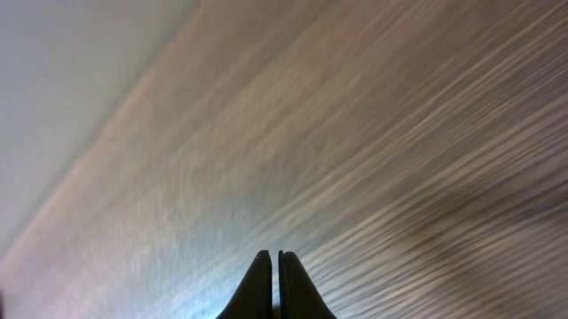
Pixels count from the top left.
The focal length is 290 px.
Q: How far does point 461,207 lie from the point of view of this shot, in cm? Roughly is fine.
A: 11 cm
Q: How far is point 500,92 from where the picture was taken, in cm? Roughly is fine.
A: 11 cm
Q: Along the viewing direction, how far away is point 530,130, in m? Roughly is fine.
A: 0.10 m
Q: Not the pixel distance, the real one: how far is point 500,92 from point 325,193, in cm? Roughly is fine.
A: 8 cm
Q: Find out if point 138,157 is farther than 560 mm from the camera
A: nope
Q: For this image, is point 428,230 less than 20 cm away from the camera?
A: yep
